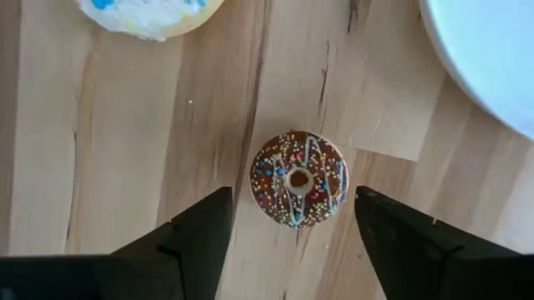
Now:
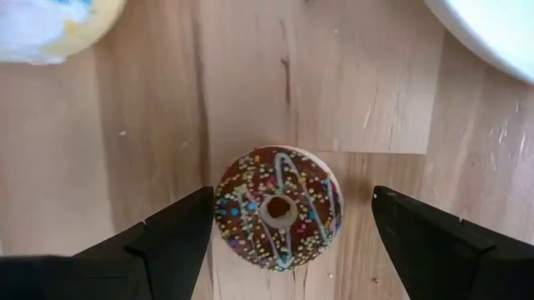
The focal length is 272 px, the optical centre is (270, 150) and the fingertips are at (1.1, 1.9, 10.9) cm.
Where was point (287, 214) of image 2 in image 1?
[304, 186]
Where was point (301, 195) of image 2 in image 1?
[320, 169]
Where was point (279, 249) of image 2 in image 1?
[294, 208]
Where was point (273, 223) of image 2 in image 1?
[292, 190]
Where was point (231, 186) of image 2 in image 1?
[270, 153]
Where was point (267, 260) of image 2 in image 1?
[284, 215]
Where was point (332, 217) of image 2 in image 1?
[339, 192]
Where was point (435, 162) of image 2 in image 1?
[423, 169]
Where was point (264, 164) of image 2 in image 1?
[298, 141]
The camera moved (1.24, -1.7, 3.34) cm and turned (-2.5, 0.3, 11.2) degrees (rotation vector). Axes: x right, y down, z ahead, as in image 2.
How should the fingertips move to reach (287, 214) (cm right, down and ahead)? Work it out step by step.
In image 1: (304, 186)
Lens distortion: small
Corrected for the turn = (304, 186) rotated by (2.5, -0.3, -11.2) degrees = (308, 167)
Parallax in y = 167 - 214 = -47 px
Pixels from centre = 167 - 150 = 17 px
Depth = (focal length * move down - pixels from centre * move ahead) / parallax = (272 * (-1.7) - 17 * 3.34) / (-47) = (-462.4 - 56.78) / (-47) = -519.18 / (-47) = 11.0 cm
Right of the camera = (x - centre x) * depth / focal length = (287 - 270) * 11.0 / 272 = 0.7 cm
Down from the camera = (y - centre y) * depth / focal length = (214 - 150) * 11.0 / 272 = 2.6 cm
Offset = (right, down, depth) - fingertips = (0.7, 2.6, 11.0) - (1.1, 1.9, 10.9) = (-0.4, 0.7, 0.1) cm
Between the fingers? yes
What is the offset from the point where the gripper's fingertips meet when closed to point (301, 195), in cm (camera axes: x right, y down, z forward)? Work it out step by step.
In image 1: (320, 169)
Lens distortion: small
Corrected for the turn = (320, 169) rotated by (2.5, -0.3, -11.2) degrees = (320, 147)
Parallax in y = 147 - 195 = -48 px
Pixels from centre = 147 - 150 = -3 px
Depth = (focal length * move down - pixels from centre * move ahead) / parallax = (272 * (-1.7) - (-3) * 3.34) / (-48) = (-462.4 - (-10.02)) / (-48) = -452.38 / (-48) = 9.4 cm
Right of the camera = (x - centre x) * depth / focal length = (301 - 270) * 9.4 / 272 = 1.1 cm
Down from the camera = (y - centre y) * depth / focal length = (195 - 150) * 9.4 / 272 = 1.6 cm
Offset = (right, down, depth) - fingertips = (1.1, 1.6, 9.4) - (1.1, 1.9, 10.9) = (0.0, -0.3, -1.5) cm
Between the fingers? yes
